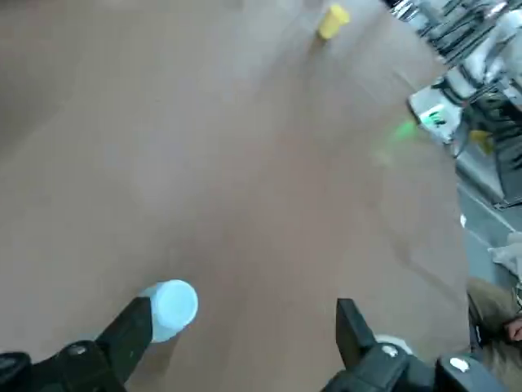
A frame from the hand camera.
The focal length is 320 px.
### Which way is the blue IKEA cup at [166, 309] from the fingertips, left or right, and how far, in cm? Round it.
left by 11

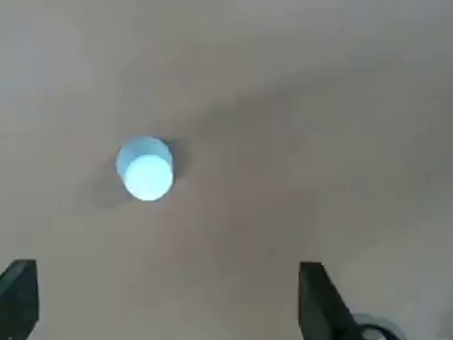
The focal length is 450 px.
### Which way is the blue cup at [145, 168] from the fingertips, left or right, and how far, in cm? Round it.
left by 6

